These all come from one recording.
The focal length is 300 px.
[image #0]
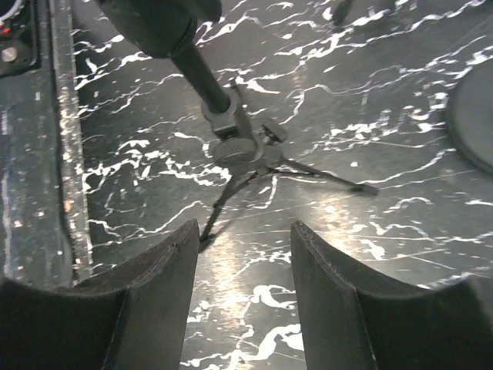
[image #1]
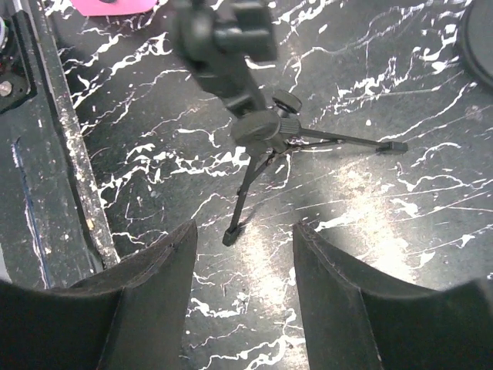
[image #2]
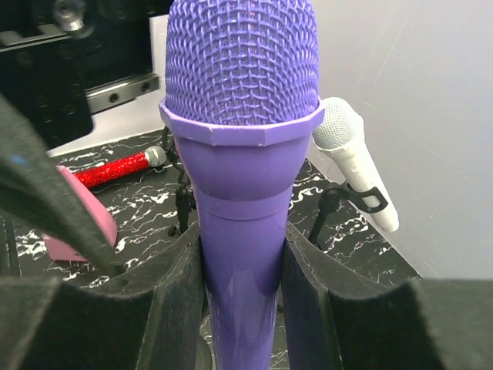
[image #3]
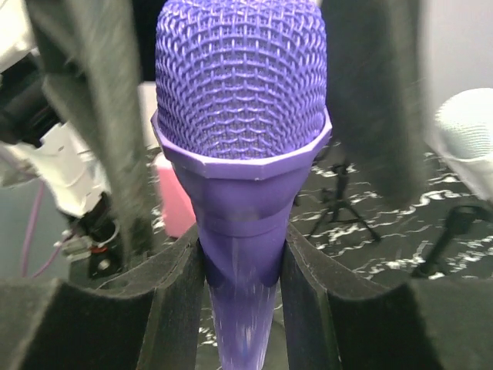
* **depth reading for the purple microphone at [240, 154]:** 78mm
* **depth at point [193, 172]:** 81mm
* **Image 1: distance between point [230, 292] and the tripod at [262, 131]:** 194mm
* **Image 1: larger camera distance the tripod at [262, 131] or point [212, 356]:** point [212, 356]
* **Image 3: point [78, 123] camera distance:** 87mm
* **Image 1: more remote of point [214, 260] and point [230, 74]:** point [214, 260]
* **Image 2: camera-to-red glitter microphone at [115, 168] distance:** 698mm
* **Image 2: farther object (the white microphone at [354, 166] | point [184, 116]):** the white microphone at [354, 166]
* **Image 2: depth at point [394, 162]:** 630mm
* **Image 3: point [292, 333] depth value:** 98mm
